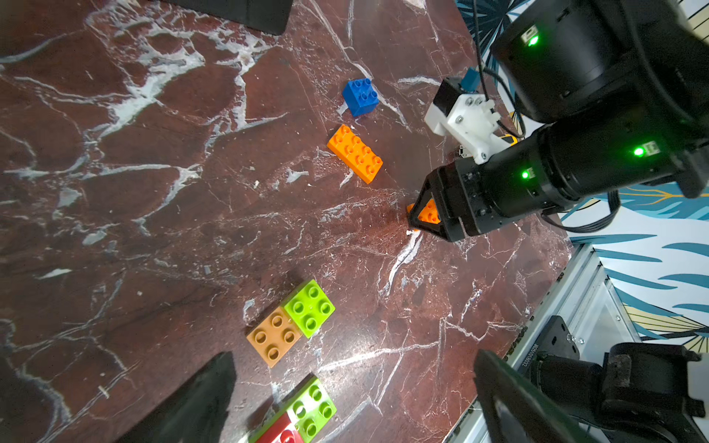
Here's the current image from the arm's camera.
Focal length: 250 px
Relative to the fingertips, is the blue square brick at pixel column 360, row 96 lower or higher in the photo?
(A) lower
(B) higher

B

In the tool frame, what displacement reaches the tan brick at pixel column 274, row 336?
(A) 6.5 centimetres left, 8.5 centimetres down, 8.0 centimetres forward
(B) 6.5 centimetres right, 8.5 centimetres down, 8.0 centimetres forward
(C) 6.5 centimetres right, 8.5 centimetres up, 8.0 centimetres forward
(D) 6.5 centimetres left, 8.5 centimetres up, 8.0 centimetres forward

A

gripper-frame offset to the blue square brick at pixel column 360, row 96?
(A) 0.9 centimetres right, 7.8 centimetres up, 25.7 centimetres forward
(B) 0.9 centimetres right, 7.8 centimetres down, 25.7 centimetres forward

A

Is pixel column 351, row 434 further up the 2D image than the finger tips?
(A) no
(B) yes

A

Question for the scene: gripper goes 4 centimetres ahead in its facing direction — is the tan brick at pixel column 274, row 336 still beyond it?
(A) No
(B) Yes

B

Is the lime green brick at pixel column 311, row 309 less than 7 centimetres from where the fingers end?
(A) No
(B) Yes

A

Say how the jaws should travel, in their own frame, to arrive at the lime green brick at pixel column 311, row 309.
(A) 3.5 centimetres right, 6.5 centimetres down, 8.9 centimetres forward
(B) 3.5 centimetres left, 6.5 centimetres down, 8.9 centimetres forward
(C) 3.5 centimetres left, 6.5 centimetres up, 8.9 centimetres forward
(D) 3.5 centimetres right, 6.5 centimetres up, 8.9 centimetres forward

B

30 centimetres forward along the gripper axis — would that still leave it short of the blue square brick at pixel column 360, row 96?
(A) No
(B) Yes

A

